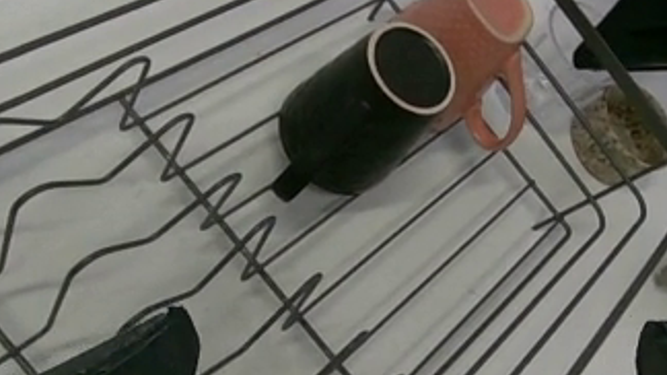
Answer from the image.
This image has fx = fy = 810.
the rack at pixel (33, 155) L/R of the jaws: Left.
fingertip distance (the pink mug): 29.5 centimeters.
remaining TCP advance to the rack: 18.2 centimeters.
